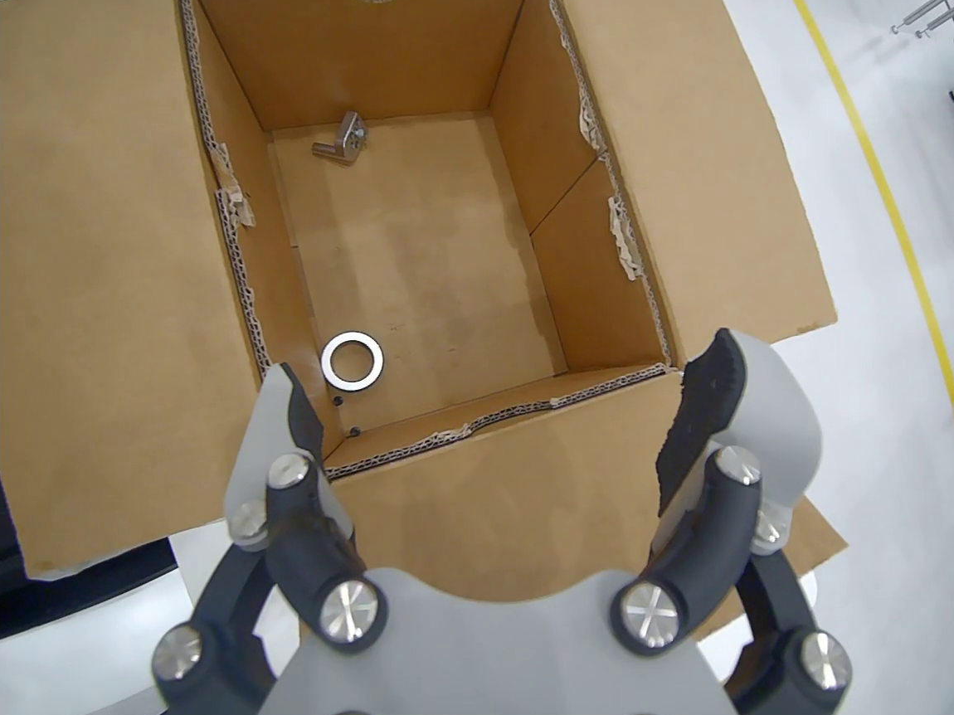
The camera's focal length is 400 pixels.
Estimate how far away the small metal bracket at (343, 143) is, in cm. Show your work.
True size: about 4.5 cm
Edge pixels: (326, 159), (364, 125)
Size in the image = sqrt((364 - 326)^2 + (159 - 125)^2) = 51 px
Distance from the camera = focal length * true size / size in the image = 400 * 4.5 / 51 = 35.3 cm
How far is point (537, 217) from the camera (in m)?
0.376
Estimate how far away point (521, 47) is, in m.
0.314
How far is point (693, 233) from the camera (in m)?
0.255
